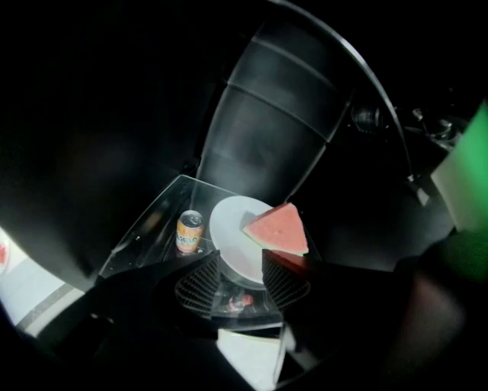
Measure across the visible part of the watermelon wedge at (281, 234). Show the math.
Actual size ≈ 6.4 cm
Edge pixels: (257, 244), (303, 225)
Apparent size = √((303 - 257)² + (244 - 225)²) = 50 px
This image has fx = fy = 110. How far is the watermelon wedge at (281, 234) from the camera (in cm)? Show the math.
Distance from the camera = focal length · actual size / apparent size = 110 · 6.4 / 50 = 14.1 cm
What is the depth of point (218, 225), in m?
0.141
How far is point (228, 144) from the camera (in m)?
0.263
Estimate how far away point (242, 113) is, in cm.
22.4
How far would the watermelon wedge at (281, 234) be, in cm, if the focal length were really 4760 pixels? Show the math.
Distance from the camera = focal length · actual size / apparent size = 4760 · 6.4 / 50 = 609.3 cm
